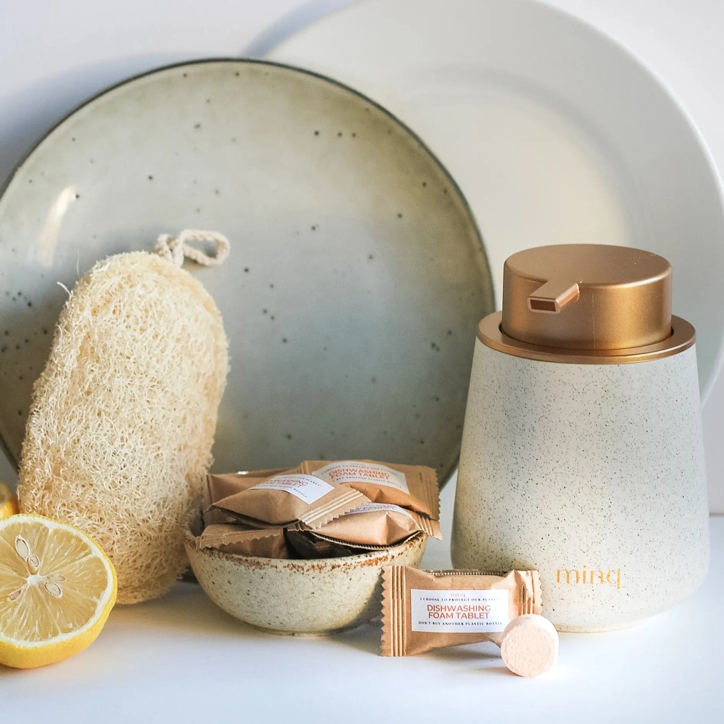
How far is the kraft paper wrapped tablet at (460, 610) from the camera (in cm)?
57.4
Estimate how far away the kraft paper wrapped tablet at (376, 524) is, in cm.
58.1
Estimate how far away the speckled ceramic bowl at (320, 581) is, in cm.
57.7
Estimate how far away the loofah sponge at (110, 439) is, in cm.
60.5
